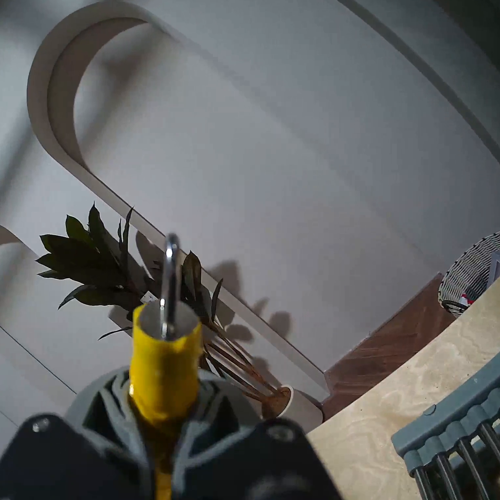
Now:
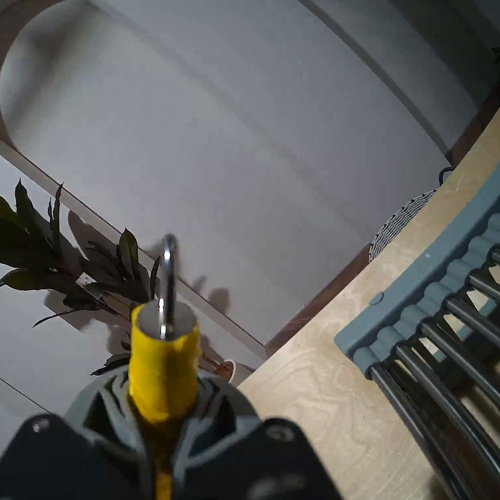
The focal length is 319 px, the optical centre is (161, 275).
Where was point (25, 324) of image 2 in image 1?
[91, 336]
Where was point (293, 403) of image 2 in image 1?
[350, 465]
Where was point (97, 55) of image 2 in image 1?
[167, 80]
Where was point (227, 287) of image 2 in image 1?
[289, 311]
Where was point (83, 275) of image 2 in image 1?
[147, 294]
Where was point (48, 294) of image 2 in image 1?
[113, 309]
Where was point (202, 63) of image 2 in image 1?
[272, 90]
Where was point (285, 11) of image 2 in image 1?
[356, 36]
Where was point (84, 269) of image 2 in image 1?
[149, 288]
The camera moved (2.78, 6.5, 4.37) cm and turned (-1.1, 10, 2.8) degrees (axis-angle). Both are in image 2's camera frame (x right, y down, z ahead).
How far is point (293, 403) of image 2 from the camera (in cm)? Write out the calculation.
Match in image 1: (350, 465)
Lens distortion: too large to triangulate
Depth by eye ≈ 30.0 cm
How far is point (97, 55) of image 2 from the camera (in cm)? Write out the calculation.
Match in image 1: (167, 80)
Lens distortion: too large to triangulate
Depth by eye ≈ 138.2 cm
